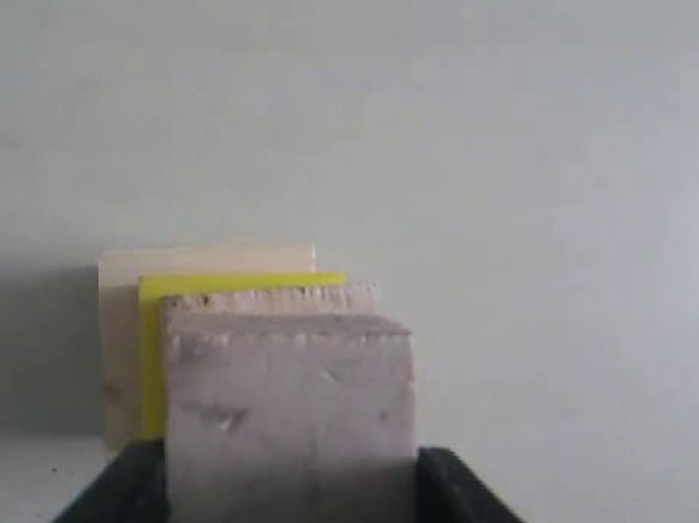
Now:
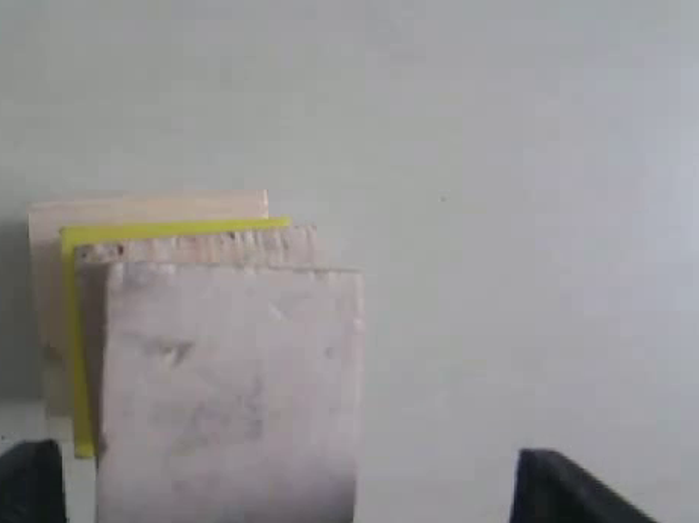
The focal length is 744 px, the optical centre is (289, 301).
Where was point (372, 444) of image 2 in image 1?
hidden
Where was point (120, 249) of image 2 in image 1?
[205, 299]
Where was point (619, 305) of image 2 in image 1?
[642, 359]
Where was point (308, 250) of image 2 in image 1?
[368, 304]
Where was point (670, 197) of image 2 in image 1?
[691, 257]
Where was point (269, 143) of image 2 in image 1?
[310, 198]
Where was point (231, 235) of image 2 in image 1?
[301, 289]
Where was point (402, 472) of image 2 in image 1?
hidden
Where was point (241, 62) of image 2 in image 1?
[287, 124]
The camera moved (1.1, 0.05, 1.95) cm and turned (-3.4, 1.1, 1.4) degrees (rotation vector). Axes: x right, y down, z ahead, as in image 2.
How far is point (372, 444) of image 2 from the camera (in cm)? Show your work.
Match in image 1: hidden, so can't triangulate
Estimated depth ≈ 35.5 cm
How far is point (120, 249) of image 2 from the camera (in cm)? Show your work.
Match in image 1: (205, 299)
Lens distortion: small
With the camera's turn undone = (205, 299) rotated by (3.4, -1.1, -1.4) degrees = (190, 257)
Shift in x = 190 - 120 = 70 px
Pixels from centre = 190 - 289 = -99 px
Depth = (focal length × move right - pixels from centre × move ahead) / shift = (744 × 1.1 - (-99) × 1.95) / 70 = (818.4 - (-193.05)) / 70 = 1011.45 / 70 = 14.4 cm
